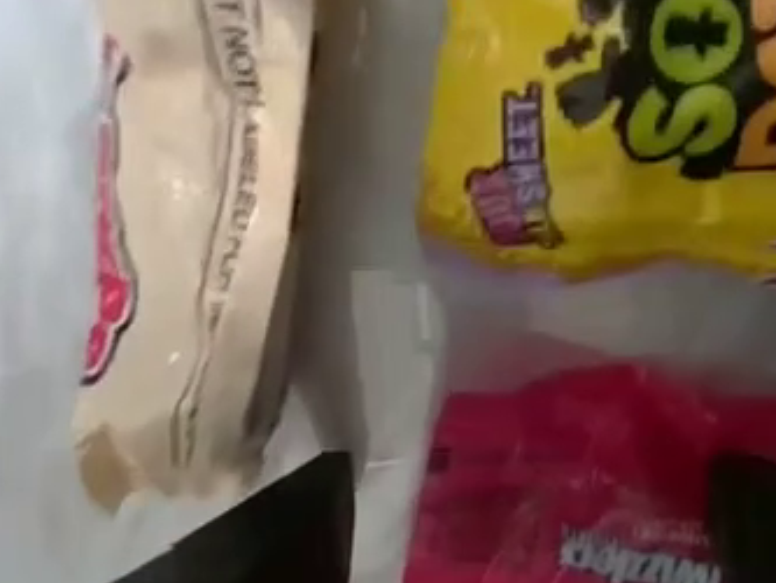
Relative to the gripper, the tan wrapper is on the left.
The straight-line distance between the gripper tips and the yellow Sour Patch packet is 0.062m.
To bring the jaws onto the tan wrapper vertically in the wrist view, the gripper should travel 0.046m up.
